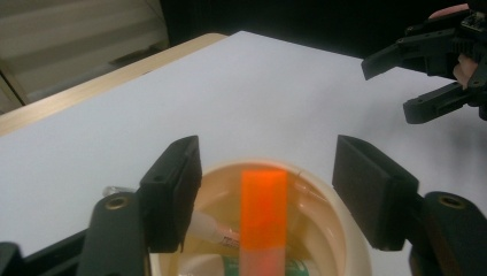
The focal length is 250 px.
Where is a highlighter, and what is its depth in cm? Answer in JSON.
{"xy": [264, 182], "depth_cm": 13.1}
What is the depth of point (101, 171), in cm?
26.5
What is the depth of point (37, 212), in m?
0.23
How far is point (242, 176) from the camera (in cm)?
13.5
